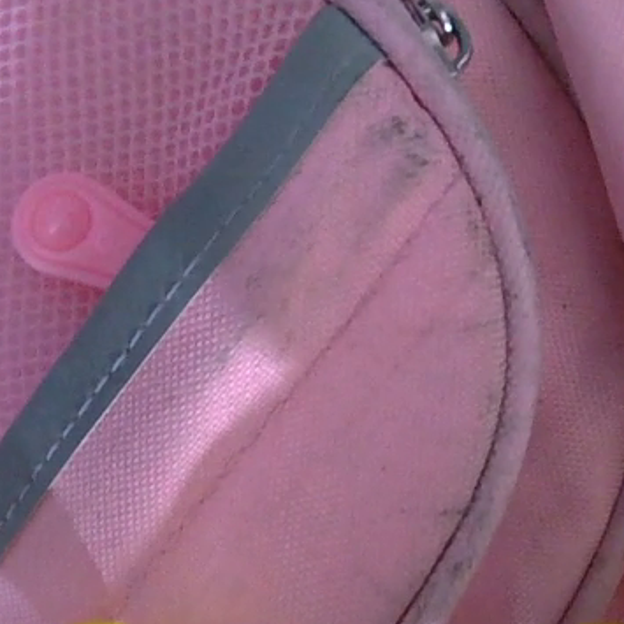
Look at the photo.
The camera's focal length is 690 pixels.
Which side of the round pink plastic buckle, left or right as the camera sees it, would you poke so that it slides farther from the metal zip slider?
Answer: right
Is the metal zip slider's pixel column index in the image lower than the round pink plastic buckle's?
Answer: no
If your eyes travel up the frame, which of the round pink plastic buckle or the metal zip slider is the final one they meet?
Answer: the metal zip slider
